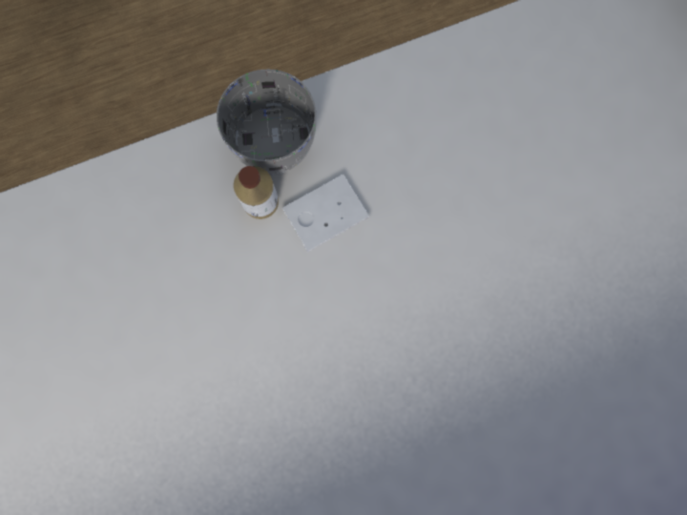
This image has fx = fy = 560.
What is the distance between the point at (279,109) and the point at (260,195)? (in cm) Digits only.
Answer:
20.6
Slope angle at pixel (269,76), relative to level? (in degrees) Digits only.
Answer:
88
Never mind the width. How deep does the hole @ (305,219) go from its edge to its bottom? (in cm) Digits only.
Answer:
0.4
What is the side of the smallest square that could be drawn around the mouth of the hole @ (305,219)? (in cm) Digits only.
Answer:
2.6
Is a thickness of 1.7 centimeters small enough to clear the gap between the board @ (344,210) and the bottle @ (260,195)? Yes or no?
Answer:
No.
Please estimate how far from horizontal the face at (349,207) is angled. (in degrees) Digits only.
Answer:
0
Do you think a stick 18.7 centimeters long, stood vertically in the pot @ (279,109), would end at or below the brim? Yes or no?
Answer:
No.
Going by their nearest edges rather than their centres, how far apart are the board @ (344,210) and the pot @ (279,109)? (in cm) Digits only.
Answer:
4.9
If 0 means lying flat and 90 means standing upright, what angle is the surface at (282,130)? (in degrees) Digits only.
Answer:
0
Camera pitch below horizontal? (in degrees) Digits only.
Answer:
78
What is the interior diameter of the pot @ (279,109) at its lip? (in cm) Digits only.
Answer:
14.8
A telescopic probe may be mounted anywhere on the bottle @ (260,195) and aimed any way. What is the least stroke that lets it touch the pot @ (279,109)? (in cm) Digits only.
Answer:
0.6
